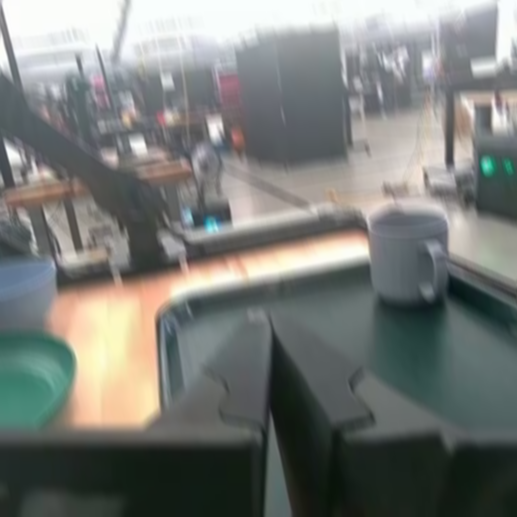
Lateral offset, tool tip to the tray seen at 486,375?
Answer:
right: 21 centimeters
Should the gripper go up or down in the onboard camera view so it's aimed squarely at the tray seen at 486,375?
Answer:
down
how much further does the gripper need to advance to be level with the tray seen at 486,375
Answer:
approximately 24 centimeters
